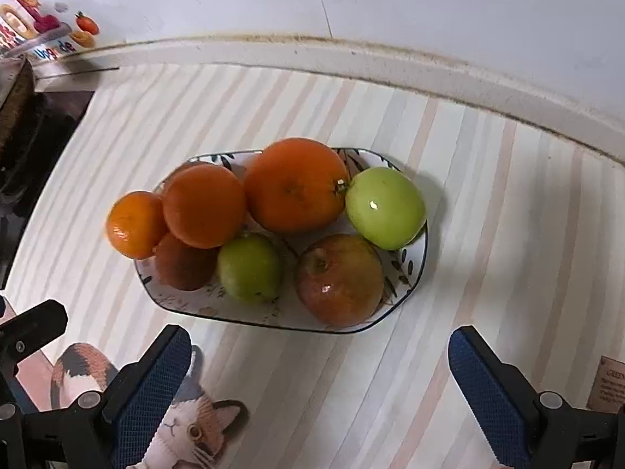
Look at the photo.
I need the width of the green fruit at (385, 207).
About 5.9 cm
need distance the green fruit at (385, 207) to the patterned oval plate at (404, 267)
About 5.8 cm
